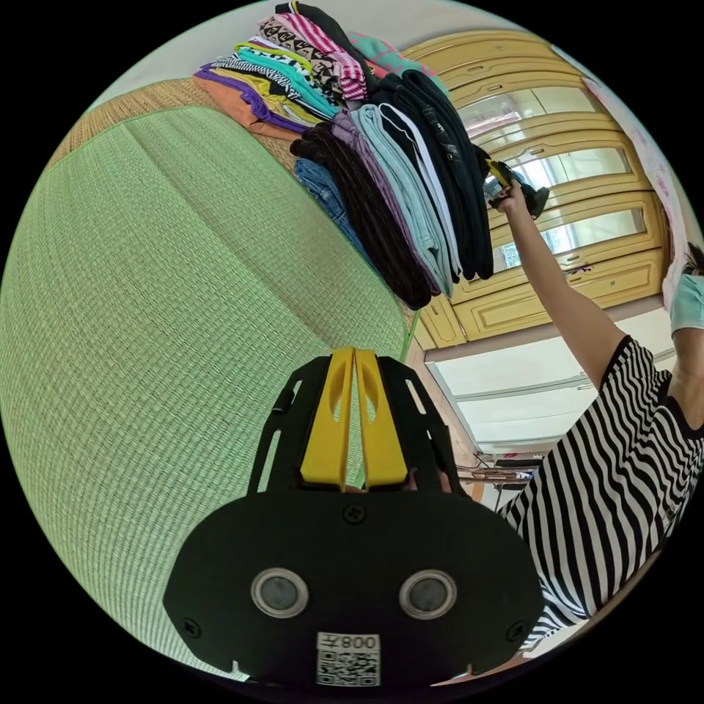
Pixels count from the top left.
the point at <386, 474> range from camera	62 mm.
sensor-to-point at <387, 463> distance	65 mm.
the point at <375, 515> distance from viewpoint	46 mm.
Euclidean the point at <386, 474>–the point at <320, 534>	29 mm.
